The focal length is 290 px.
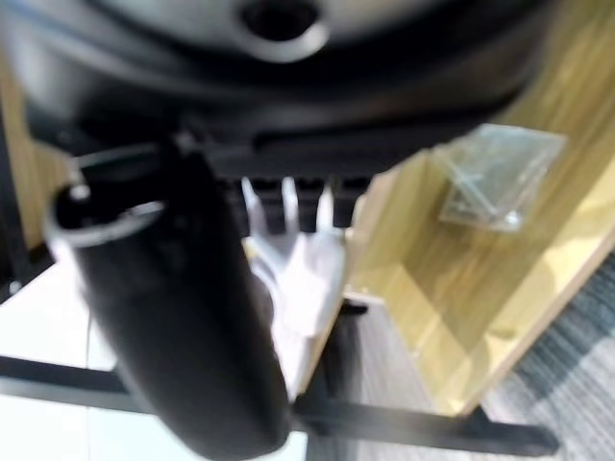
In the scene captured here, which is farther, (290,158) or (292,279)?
(292,279)

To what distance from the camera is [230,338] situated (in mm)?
79

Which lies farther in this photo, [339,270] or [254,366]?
[339,270]

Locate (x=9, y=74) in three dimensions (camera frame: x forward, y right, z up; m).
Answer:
(0.299, -0.313, 0.173)

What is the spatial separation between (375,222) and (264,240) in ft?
0.256

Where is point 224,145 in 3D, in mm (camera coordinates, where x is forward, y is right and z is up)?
(62, -18, 20)

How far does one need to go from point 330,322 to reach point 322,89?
185mm

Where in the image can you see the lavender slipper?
(308, 278)

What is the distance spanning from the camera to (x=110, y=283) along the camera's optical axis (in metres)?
0.063

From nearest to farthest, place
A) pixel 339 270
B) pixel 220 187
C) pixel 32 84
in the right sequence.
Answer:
1. pixel 32 84
2. pixel 220 187
3. pixel 339 270

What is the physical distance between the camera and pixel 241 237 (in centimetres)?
8.0

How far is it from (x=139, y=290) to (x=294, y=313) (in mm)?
154

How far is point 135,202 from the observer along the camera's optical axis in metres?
0.063

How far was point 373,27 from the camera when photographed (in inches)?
1.78

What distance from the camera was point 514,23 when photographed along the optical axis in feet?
0.151

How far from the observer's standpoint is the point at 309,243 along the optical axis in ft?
0.637

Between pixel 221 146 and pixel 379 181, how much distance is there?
0.494 feet

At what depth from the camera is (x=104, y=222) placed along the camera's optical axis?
0.202 feet
